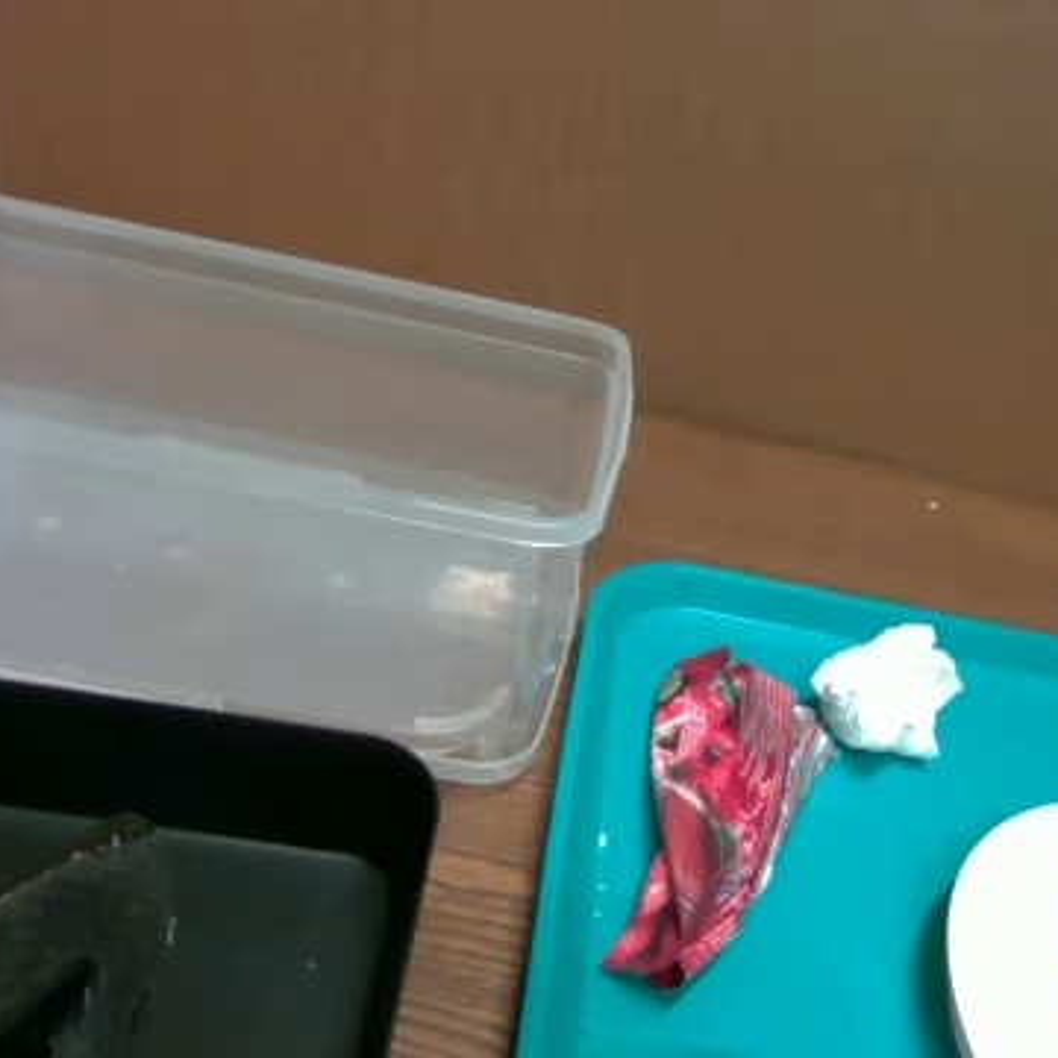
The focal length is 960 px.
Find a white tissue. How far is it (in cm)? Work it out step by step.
Position in the image: (883, 680)
Edges: (823, 723), (957, 678)
Apparent span = √((957 − 823)² + (723 − 678)²) = 141 px
Physical span ≈ 5.6 cm
Distance = focal length × physical span ÷ apparent span = 960 × 5.6 ÷ 141 = 38.1 cm
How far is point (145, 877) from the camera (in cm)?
9.1
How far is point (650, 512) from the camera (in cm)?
51.0
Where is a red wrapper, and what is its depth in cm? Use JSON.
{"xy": [739, 745], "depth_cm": 33.5}
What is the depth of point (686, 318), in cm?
59.4
